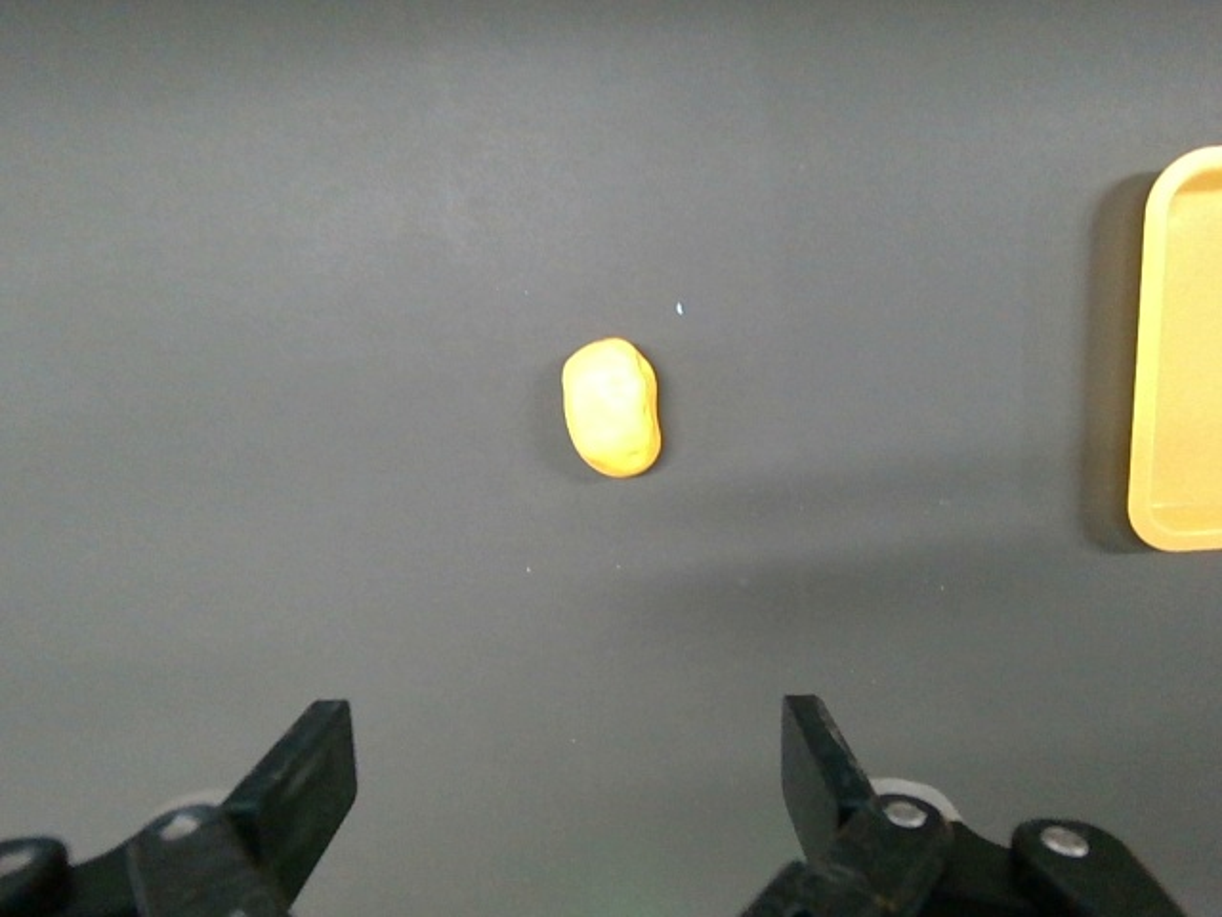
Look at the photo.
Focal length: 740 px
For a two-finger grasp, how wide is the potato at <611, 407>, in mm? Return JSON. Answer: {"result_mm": 61}
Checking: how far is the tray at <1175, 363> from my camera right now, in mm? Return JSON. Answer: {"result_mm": 500}
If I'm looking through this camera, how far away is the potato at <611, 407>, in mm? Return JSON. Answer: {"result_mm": 477}
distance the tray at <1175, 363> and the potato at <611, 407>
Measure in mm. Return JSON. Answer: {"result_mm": 386}
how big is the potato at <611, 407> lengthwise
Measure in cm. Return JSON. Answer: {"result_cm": 9.3}
